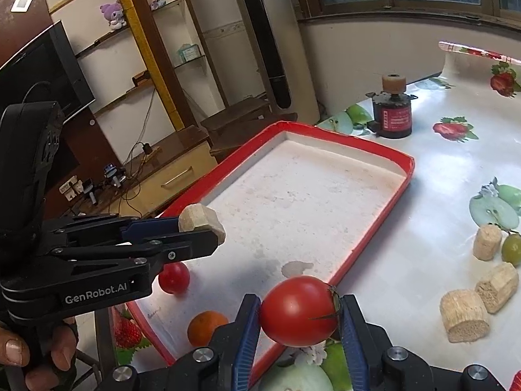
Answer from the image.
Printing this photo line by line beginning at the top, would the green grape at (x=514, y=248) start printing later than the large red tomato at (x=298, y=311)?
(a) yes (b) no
(b)
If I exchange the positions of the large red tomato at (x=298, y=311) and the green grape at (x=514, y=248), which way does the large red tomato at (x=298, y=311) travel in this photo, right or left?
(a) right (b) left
(a)
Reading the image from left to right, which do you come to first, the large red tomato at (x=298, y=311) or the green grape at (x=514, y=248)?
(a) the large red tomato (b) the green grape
(a)
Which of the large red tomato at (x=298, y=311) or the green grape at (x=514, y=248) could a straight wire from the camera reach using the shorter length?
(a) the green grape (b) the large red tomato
(b)
